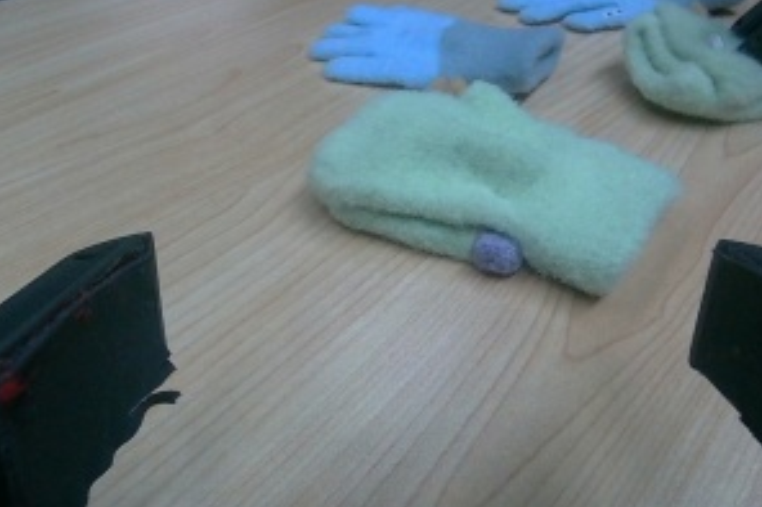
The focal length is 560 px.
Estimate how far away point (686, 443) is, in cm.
13.1
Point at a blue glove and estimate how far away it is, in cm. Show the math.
Pixel: (397, 47)
Opposite edges: (319, 38), (554, 62)
Size in pixels = sqrt((554 - 319)**2 + (62 - 38)**2) = 236 px
True size ~ 12.8 cm
Depth = focal length * true size / size in pixels = 560 * 12.8 / 236 = 30.4 cm
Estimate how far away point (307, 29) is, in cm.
33.9
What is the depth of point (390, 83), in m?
0.273
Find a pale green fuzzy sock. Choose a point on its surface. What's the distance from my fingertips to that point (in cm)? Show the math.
Where the fingertips would meet: pixel (423, 276), depth ~ 11.4 cm
Pale green fuzzy sock: pixel (441, 168), depth ~ 18.6 cm
Ahead = object depth - fingertip depth = 18.6 - 11.4 = 7.2 cm
Right of the fingertips ~ 1.2 cm
Down from the fingertips ~ -3.1 cm
Distance = sqrt(ahead**2 + right**2 + down**2) = sqrt(7.2**2 + 1.2**2 + (-3.1)**2) = 7.9 cm
